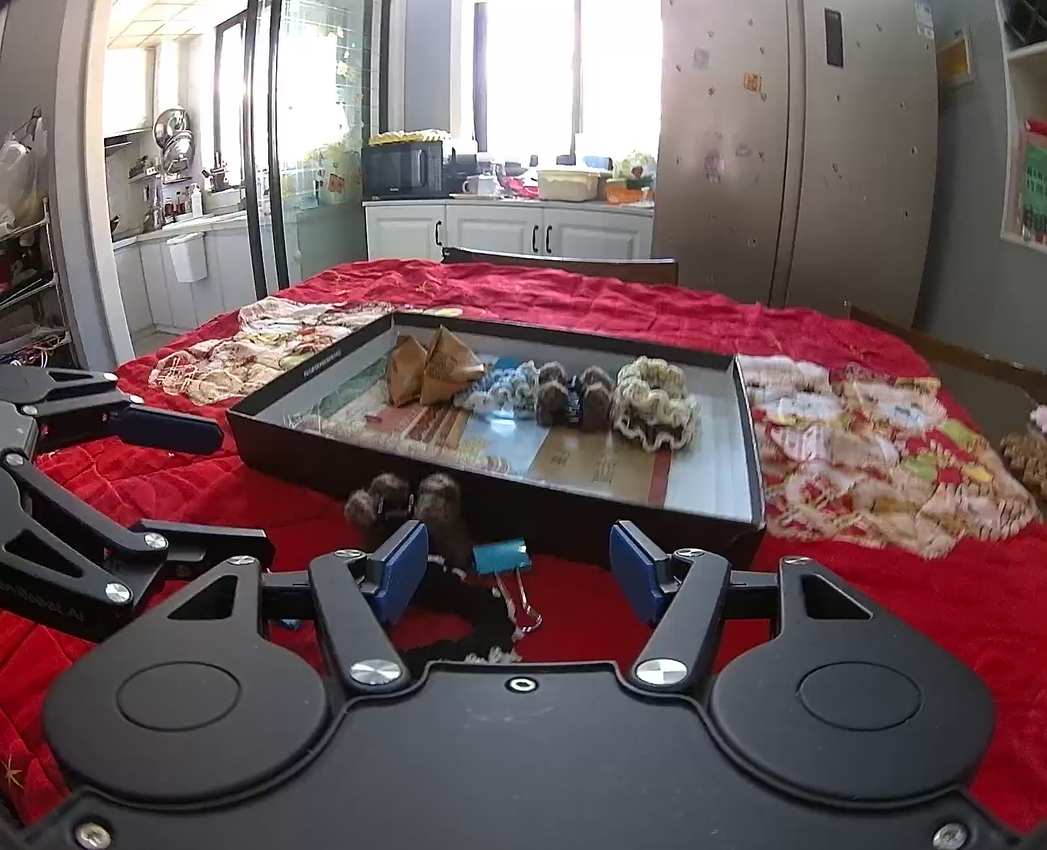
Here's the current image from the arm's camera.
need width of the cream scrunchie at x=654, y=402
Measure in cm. Approx. 5.8 cm.
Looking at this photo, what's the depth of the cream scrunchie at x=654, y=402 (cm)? Approx. 30.0 cm.
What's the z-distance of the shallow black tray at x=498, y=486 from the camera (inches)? Approx. 8.8 in.
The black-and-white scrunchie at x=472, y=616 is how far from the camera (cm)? Approx. 19.2 cm.
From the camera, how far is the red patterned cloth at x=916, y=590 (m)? Approx. 0.189 m.
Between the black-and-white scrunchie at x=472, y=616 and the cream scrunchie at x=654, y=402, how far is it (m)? Approx. 0.177 m.
